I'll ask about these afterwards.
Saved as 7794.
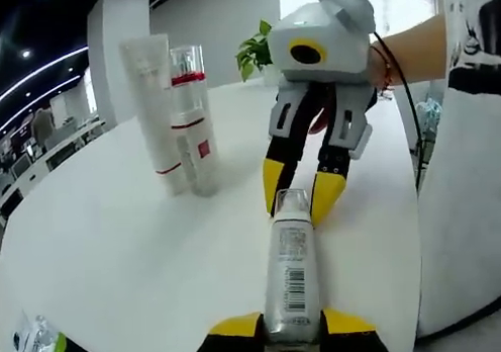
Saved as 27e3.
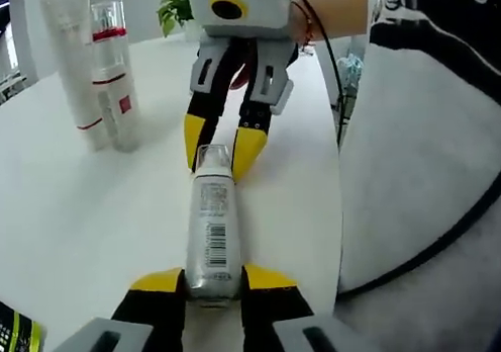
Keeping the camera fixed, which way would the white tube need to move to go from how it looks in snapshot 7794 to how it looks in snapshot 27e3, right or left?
left

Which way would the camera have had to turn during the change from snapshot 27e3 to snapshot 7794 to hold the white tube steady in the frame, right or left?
right

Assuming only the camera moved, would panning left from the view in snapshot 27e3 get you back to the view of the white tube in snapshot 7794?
yes

